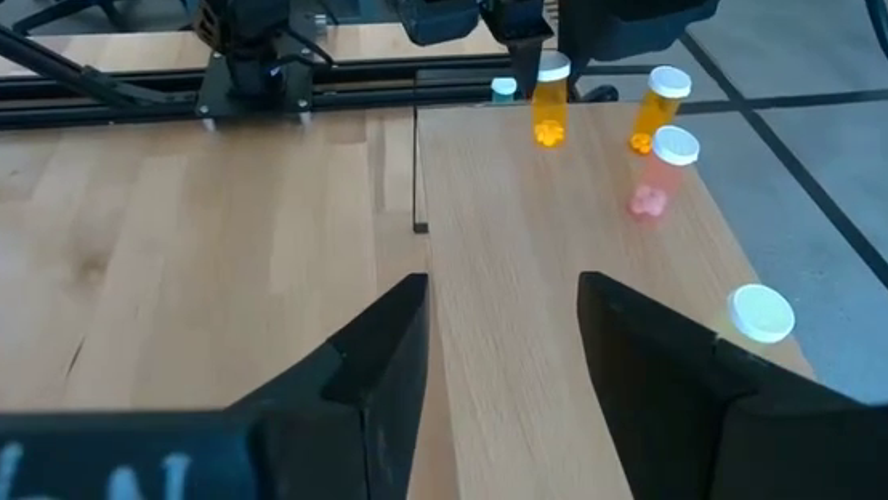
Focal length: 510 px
Q: The orange medicine bottle at pixel (550,112) is where the white-capped bottle at pixel (762,313) needs to go. Does it have to move closer to the camera or farther from the camera?
A: farther
Q: If the gripper stays put, does the orange medicine bottle at pixel (550,112) need to shift left to align with it? (yes/no)
A: yes
Q: Judging by the picture, is the white-capped bottle at pixel (762,313) right of the gripper or left of it?
A: right
Q: Using the white-capped bottle at pixel (762,313) as the origin, is the orange medicine bottle at pixel (550,112) up or down along the image's vertical axis?
A: up
